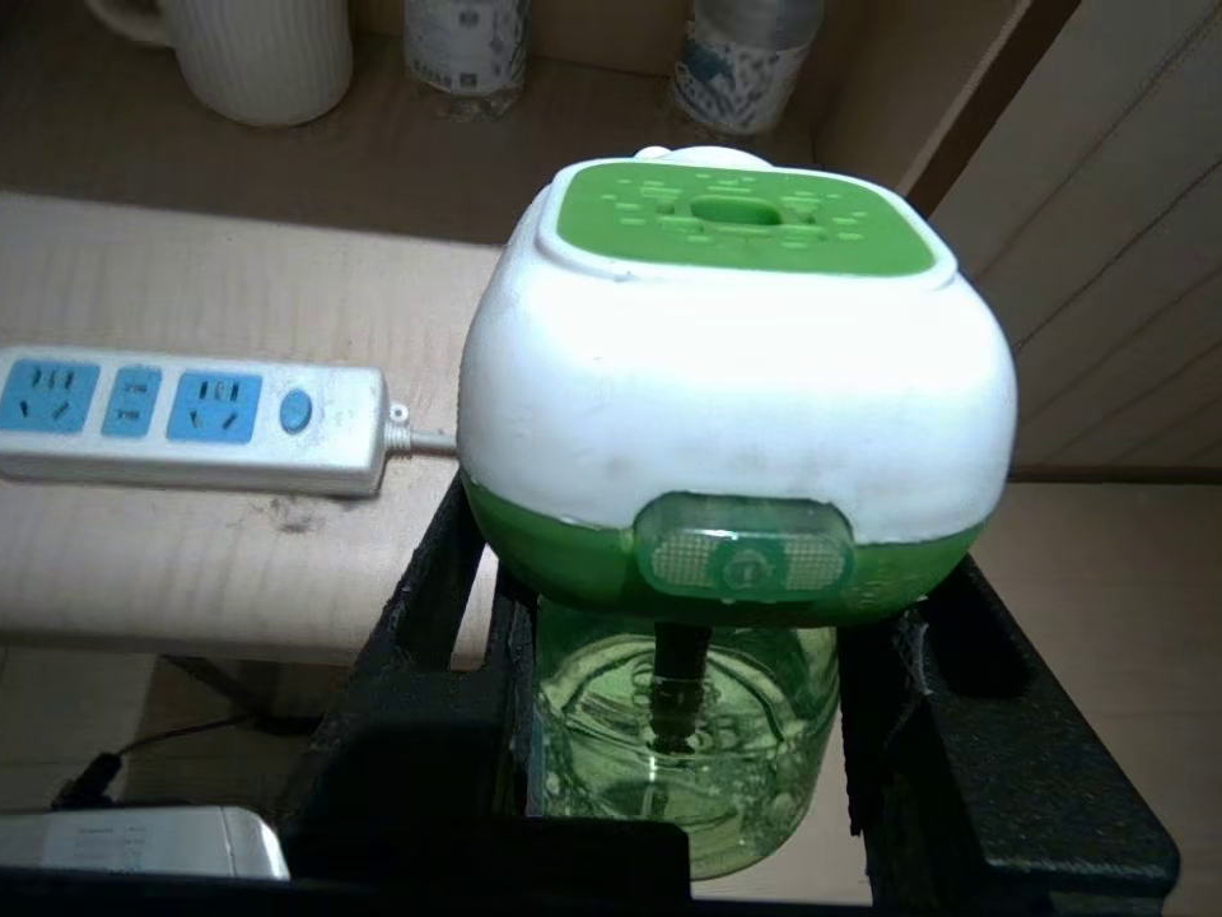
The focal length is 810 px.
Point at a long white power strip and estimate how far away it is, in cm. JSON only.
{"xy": [89, 415], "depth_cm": 33.6}
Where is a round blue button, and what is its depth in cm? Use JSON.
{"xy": [293, 405], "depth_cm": 34.7}
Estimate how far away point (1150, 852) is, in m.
0.070
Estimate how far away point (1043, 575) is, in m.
1.234
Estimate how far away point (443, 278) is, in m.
0.424
